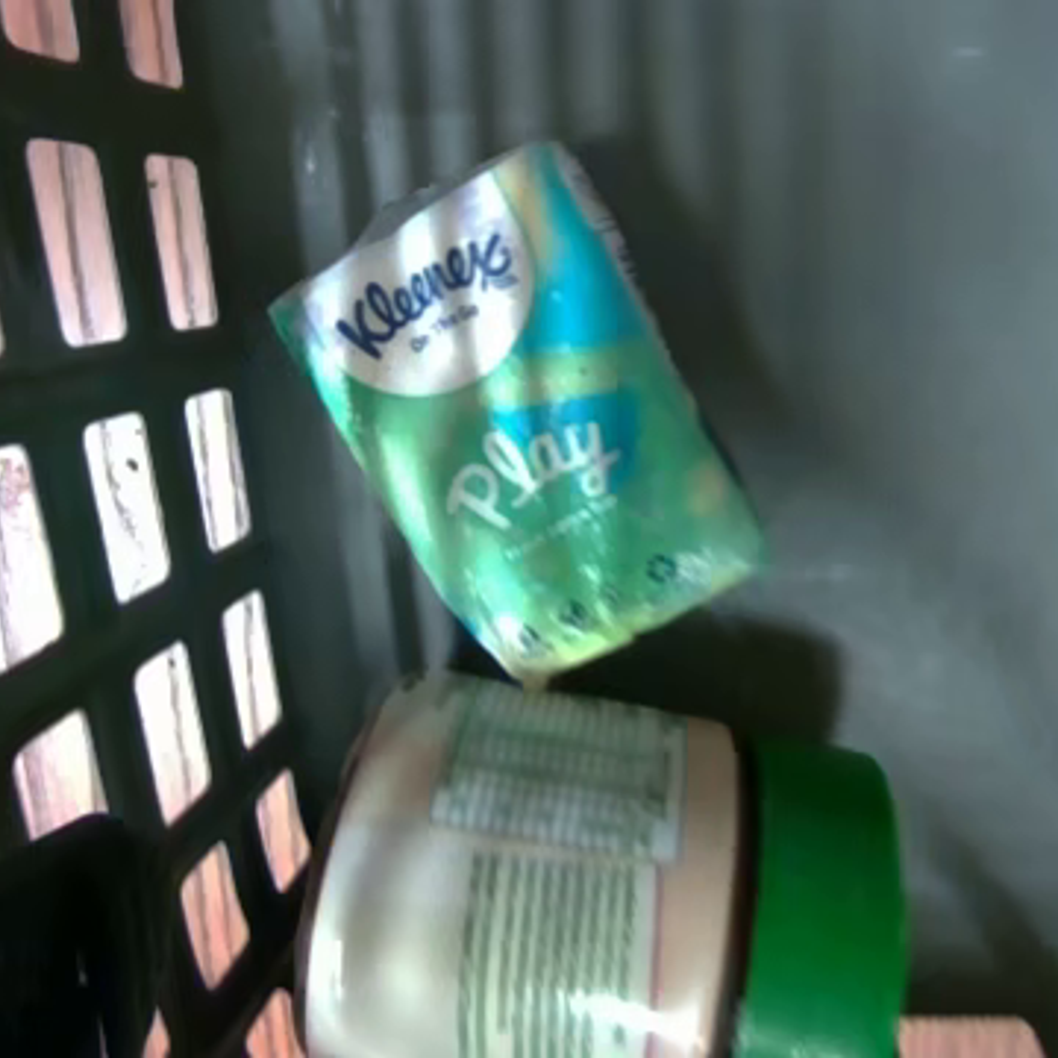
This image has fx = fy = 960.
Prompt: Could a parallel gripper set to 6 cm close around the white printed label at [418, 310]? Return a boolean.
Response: true

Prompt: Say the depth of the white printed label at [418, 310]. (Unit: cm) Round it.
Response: 14

